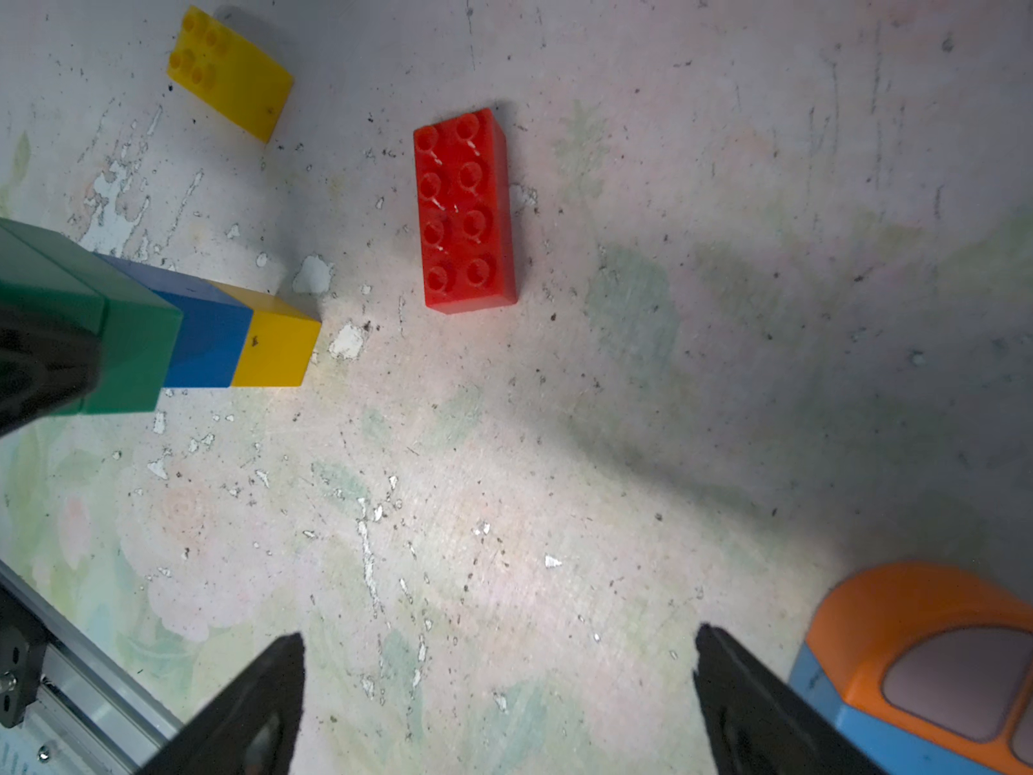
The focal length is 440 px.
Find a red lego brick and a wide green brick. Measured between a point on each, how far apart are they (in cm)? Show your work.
Red lego brick: pixel (460, 146), depth ≈ 16.1 cm
Wide green brick: pixel (141, 327), depth ≈ 12.0 cm
Offset in the image plane ≈ 10.9 cm
Depth offset = 16.1 - 12.0 = 4.1 cm
Total distance = √(offset in the image plane² + depth offset²) = √(10.9² + 4.1²) = 11.6 cm
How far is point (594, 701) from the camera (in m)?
0.171
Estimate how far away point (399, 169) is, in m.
0.191
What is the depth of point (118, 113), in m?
0.248
